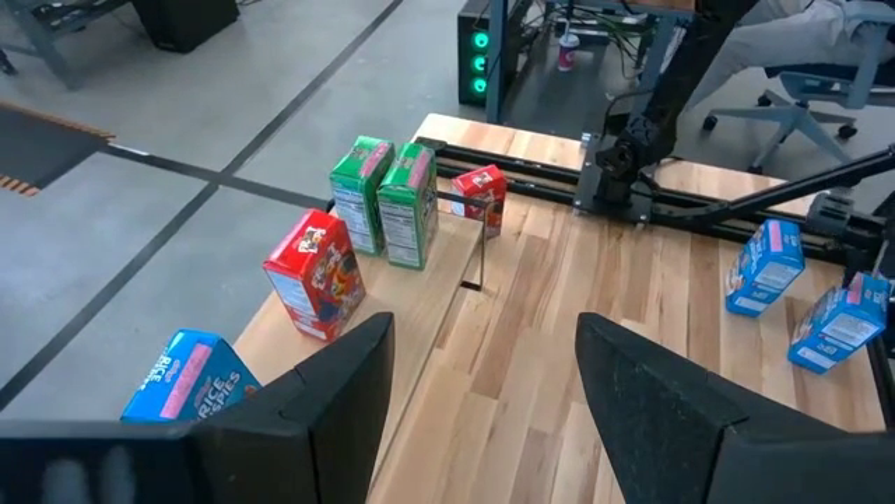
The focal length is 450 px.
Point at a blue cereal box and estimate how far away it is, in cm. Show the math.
Location: (769, 265)
Endpoints: (727, 307), (798, 230)
Size in pixels = sqrt((798 - 727)^2 + (307 - 230)^2) = 105 px
True size ≈ 13.6 cm
Distance = focal length * true size / size in pixels = 450 * 13.6 / 105 = 58.3 cm
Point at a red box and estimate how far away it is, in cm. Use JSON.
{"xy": [312, 268], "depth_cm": 39.2}
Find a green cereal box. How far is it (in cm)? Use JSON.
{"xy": [409, 209], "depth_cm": 44.9}
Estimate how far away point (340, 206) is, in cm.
48.7
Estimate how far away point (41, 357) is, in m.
1.547
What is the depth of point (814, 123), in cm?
204.7
